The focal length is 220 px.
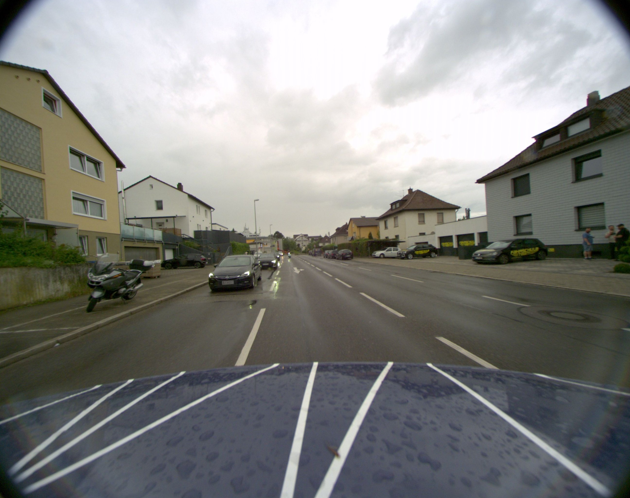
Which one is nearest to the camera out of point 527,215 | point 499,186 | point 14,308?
point 14,308

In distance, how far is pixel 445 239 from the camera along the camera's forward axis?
81.1ft

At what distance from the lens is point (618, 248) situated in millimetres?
10429

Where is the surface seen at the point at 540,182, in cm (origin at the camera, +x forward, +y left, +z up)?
(1462, -1495, 439)

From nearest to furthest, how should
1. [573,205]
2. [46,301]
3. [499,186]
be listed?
[46,301], [573,205], [499,186]

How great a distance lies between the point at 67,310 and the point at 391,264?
777 inches

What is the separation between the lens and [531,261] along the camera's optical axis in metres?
14.0

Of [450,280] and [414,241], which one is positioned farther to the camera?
[414,241]

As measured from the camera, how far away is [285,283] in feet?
36.8

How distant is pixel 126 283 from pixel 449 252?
26870 mm

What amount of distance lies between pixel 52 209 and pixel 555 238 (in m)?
30.0

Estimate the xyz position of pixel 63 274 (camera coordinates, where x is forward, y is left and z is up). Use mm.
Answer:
(8073, 9112, -920)

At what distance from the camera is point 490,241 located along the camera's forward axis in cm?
1844

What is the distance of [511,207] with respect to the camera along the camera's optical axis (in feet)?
54.4

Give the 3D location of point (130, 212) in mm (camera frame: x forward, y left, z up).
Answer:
(28823, 23783, 4624)

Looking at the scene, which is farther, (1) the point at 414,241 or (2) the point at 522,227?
(1) the point at 414,241

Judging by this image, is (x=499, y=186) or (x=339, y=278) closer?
(x=339, y=278)

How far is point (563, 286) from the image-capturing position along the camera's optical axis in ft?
25.0

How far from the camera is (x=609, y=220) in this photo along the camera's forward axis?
1158 centimetres

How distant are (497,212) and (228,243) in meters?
31.2

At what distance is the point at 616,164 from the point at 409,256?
46.1 ft

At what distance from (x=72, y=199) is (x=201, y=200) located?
775 inches

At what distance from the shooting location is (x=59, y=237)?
496 inches
